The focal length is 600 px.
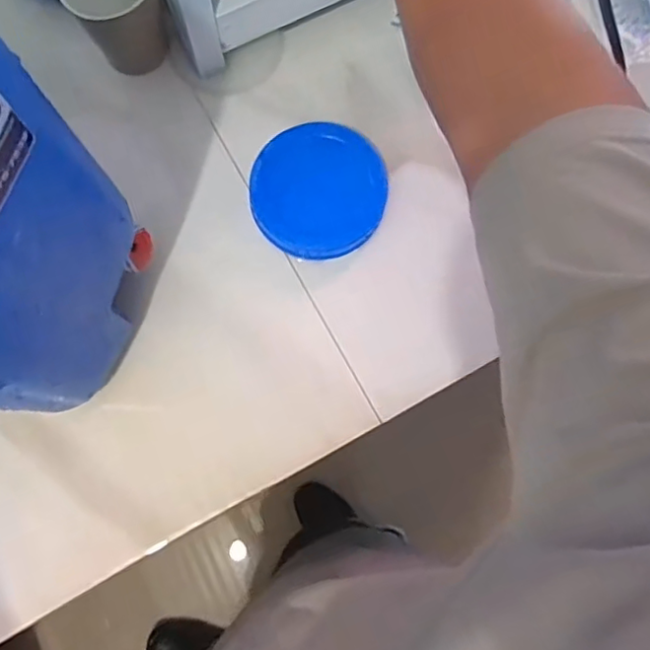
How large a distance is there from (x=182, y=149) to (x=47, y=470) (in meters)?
0.295

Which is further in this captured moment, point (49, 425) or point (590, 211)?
point (49, 425)

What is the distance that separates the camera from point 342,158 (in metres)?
0.496

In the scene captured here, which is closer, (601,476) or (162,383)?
(601,476)

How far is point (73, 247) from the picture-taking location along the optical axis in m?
0.307

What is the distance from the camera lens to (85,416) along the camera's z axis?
49.6cm

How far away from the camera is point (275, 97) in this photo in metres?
0.544

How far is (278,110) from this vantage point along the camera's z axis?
1.785ft

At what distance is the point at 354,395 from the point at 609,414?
0.303m

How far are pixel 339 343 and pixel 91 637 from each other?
1.132m

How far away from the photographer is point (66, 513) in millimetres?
487

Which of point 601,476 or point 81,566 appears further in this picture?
point 81,566

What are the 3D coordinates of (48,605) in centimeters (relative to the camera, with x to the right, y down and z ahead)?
(-21.3, 20.9, 47.8)

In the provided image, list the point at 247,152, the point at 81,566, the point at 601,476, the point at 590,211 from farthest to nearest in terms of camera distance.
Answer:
the point at 247,152 > the point at 81,566 > the point at 590,211 > the point at 601,476

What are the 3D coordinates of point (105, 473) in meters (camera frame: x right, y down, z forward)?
(-0.180, 0.117, 0.494)

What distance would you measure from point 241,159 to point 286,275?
11.6cm

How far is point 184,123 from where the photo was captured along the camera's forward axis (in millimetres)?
532

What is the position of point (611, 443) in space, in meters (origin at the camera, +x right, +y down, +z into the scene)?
(0.091, 0.036, 0.211)

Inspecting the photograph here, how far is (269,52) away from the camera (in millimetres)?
544

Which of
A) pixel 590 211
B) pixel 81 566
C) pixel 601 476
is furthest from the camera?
pixel 81 566

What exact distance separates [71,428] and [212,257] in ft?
0.595

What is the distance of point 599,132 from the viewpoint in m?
0.261

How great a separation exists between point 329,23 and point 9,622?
1.878ft
